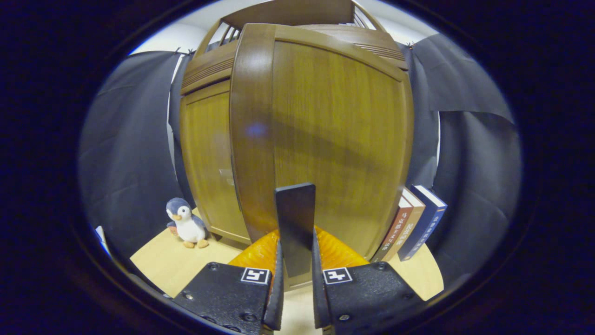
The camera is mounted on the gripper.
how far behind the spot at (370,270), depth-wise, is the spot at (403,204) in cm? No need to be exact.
23

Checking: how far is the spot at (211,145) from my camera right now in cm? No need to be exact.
29

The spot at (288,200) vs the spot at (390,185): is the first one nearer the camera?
Yes.

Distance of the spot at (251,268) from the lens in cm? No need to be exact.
7

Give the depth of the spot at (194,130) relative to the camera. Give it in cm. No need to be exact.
29

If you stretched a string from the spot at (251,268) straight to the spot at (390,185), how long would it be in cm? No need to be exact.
26

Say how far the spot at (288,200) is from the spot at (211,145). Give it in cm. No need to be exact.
28

